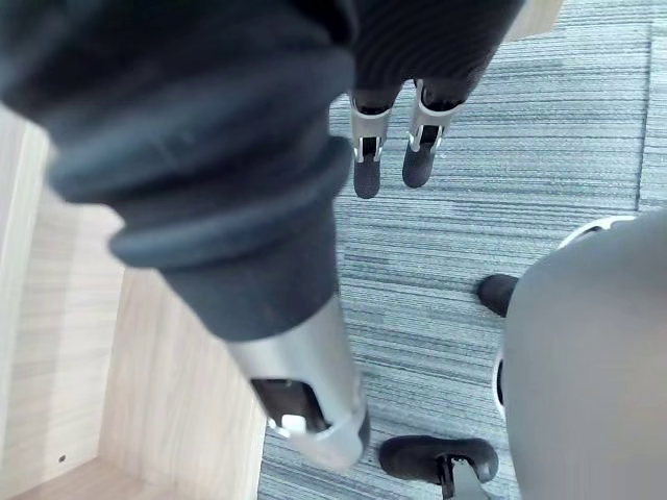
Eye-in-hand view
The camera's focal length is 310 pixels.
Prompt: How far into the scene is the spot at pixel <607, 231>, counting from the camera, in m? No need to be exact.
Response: 0.12m

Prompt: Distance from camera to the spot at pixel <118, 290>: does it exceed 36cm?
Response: yes

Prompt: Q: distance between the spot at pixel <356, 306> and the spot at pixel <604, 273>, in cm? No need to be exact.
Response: 51cm

